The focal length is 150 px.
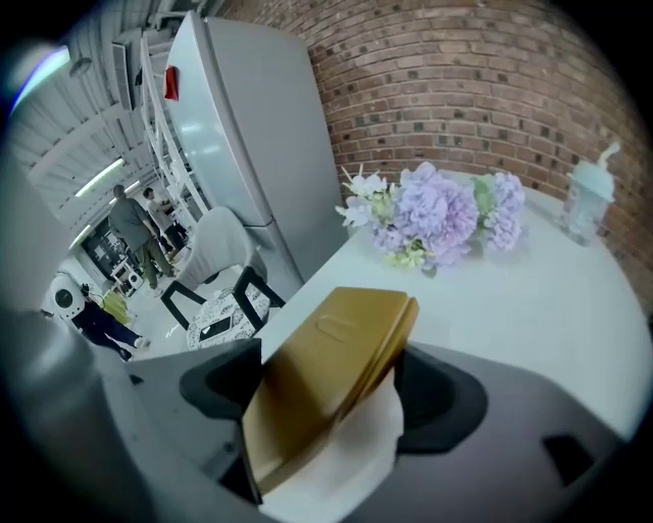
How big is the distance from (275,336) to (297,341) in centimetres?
6.0

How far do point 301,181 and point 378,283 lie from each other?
61.3cm

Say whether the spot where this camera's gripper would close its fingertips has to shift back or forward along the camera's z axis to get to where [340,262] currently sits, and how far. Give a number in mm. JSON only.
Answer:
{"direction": "forward", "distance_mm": 84}

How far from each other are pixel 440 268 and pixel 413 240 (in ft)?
0.192

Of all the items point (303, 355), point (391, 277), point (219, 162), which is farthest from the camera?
point (219, 162)

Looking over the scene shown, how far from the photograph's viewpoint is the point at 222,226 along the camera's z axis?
1.898ft

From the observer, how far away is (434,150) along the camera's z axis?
51.5 centimetres

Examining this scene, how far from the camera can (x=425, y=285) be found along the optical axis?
0.136 metres

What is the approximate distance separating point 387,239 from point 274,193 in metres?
0.519

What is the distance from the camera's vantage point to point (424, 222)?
0.100 meters

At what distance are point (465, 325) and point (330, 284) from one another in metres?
0.134

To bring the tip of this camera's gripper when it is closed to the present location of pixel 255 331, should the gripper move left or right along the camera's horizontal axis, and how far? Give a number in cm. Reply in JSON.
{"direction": "left", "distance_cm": 23.7}

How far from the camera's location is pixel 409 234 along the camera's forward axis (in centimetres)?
11.6

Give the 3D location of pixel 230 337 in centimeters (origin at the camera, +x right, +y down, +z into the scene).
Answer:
(-35.0, 26.0, 46.5)

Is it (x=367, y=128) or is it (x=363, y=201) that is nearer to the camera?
(x=363, y=201)

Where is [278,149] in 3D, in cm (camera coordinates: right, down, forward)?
(-18.4, -41.9, 47.3)

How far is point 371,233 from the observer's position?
0.449 feet

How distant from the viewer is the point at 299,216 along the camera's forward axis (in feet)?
2.132

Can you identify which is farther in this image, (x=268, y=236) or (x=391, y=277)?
(x=268, y=236)

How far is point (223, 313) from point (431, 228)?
738mm

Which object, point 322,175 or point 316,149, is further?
point 322,175

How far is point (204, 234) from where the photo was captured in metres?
0.598

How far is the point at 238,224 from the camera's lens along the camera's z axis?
543mm

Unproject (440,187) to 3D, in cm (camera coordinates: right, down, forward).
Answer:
(9.3, -6.4, 10.5)

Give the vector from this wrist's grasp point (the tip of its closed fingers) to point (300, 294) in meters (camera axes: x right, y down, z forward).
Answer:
(-0.024, -0.020, 0.058)

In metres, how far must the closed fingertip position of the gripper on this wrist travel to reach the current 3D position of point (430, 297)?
0.104

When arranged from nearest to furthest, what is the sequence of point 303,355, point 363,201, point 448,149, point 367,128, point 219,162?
point 303,355
point 363,201
point 219,162
point 448,149
point 367,128
